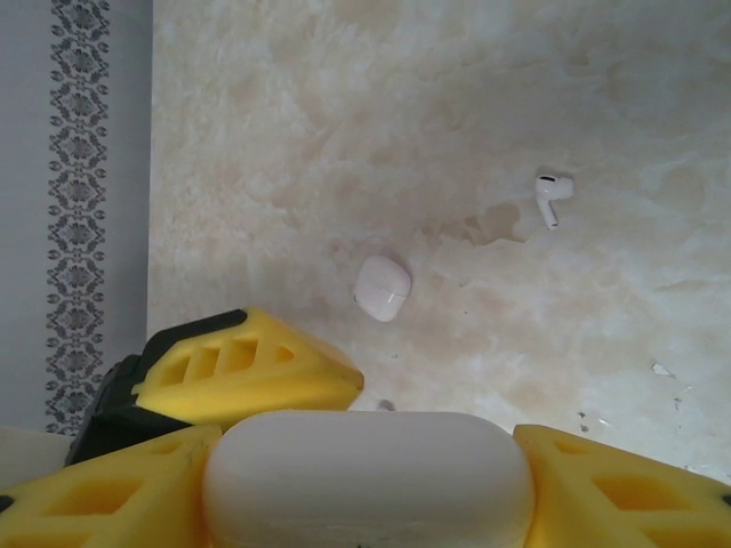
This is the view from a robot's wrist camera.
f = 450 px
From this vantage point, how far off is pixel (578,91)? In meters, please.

0.269m

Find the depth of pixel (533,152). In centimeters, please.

28.6cm

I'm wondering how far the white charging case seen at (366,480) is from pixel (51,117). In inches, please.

28.3in

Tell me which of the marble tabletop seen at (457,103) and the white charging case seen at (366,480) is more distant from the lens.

the marble tabletop

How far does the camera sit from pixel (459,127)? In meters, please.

0.320m

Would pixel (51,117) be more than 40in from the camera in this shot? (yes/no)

no

